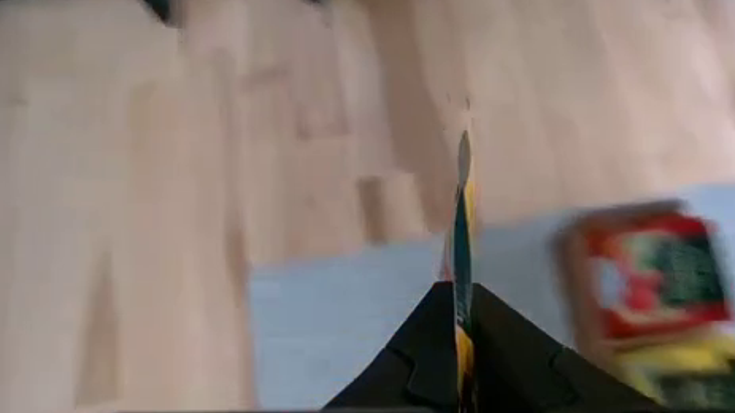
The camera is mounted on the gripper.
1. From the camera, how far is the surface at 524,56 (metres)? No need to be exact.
0.43 m or so.
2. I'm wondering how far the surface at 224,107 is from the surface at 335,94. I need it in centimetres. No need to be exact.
It comes to 9 cm.
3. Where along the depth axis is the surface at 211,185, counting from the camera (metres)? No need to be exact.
The camera is 0.41 m from the surface at 211,185.
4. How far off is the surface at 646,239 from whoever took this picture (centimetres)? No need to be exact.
It's about 31 cm away.
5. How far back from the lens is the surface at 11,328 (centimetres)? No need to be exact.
That's 39 cm.
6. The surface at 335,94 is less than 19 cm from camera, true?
no
